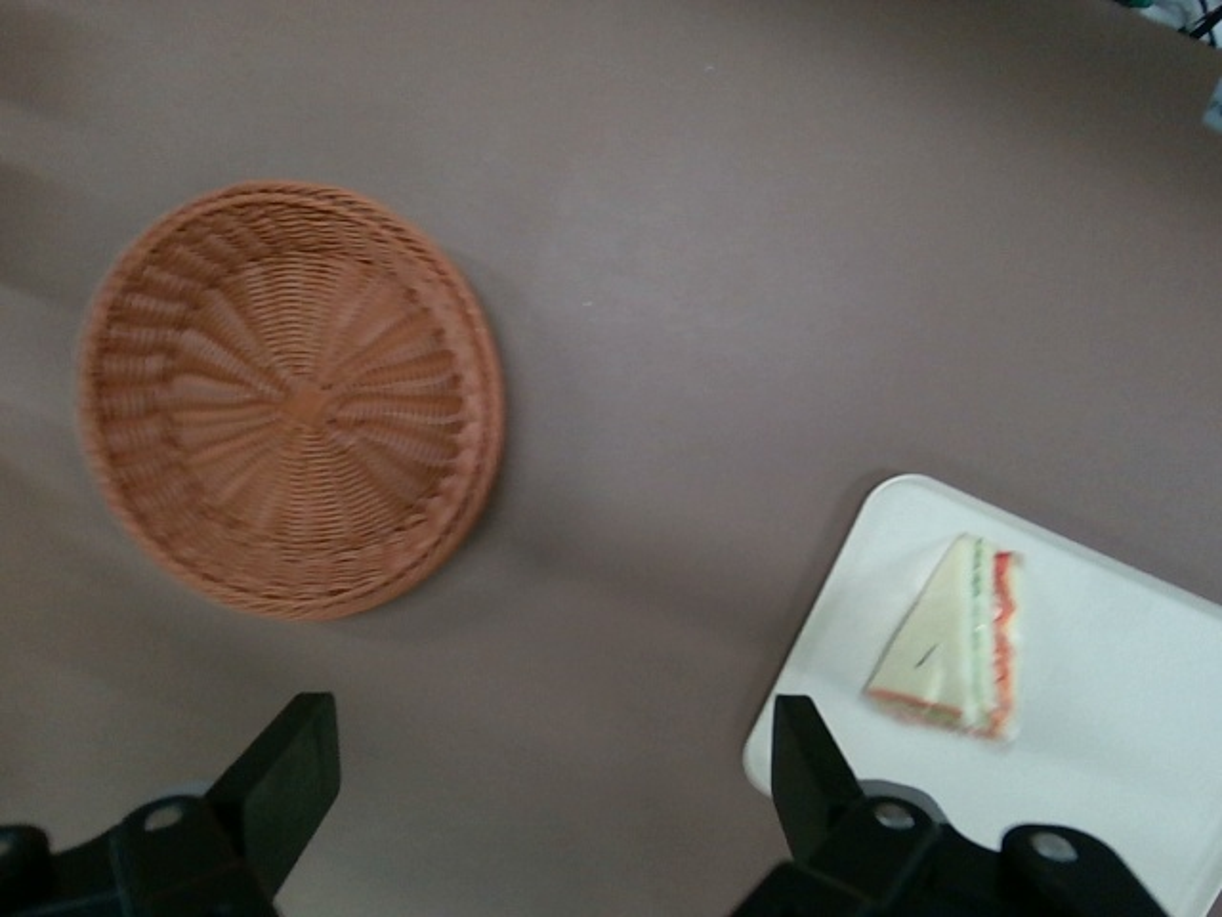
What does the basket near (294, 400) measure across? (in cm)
29
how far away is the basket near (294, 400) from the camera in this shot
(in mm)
535
